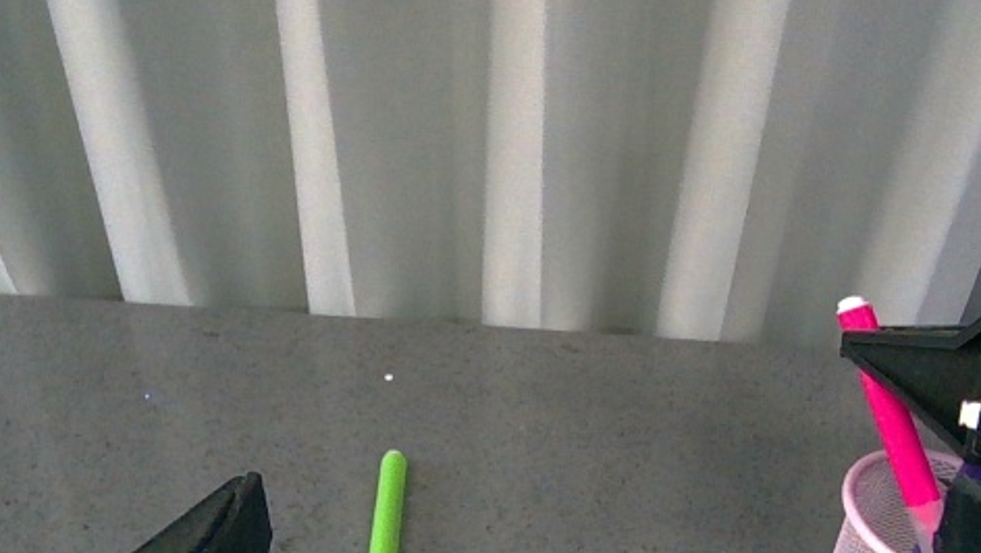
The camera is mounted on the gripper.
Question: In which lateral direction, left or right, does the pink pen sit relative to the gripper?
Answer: In the photo, the pink pen is found to the right of the gripper.

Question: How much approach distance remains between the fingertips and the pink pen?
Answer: Measured along the approach axis, the fingertips are short of the pink pen by 18.9 centimetres.

